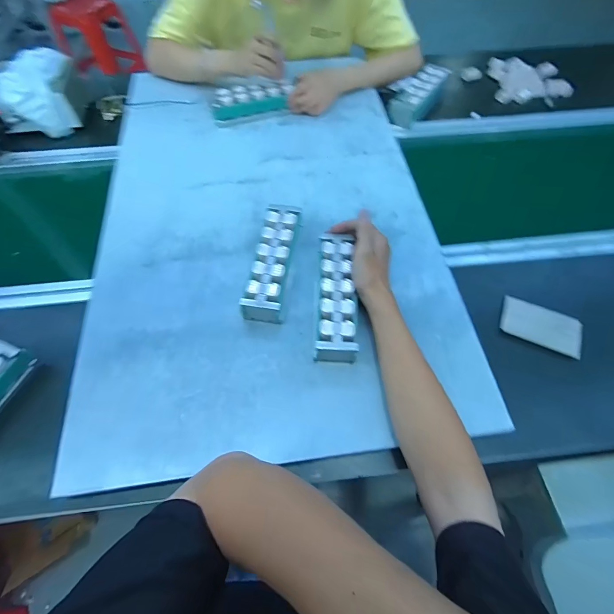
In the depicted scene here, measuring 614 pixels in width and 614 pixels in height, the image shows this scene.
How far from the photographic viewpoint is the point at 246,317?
50.7 centimetres

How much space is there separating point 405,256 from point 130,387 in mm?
446

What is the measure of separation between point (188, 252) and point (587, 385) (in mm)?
660

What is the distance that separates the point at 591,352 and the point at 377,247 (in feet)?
1.29

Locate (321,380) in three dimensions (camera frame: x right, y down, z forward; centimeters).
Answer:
(1.9, 9.9, 46.7)

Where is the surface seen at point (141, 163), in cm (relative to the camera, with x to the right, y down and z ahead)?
(-31.0, -26.8, 64.6)

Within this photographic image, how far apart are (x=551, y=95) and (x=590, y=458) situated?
0.82 meters

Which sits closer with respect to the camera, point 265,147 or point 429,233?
point 429,233

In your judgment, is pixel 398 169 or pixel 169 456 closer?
pixel 169 456

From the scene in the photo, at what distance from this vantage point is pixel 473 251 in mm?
616

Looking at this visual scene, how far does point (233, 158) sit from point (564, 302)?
2.109ft

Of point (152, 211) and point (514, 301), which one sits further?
point (152, 211)

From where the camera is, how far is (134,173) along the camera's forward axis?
633 mm

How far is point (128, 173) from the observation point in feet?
2.08

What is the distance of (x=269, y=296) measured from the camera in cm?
47.6

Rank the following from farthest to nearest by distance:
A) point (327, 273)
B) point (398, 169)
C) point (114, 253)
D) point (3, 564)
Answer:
point (3, 564) → point (398, 169) → point (114, 253) → point (327, 273)

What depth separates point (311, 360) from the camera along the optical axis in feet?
1.57

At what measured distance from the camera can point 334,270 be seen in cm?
49.3

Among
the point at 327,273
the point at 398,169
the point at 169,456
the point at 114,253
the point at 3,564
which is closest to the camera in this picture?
the point at 169,456

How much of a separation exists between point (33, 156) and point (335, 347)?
2.700 feet

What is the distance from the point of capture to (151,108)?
2.412 ft

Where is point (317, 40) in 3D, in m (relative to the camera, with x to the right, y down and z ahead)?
(0.026, -0.639, 0.828)

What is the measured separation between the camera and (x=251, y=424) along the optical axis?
0.44m
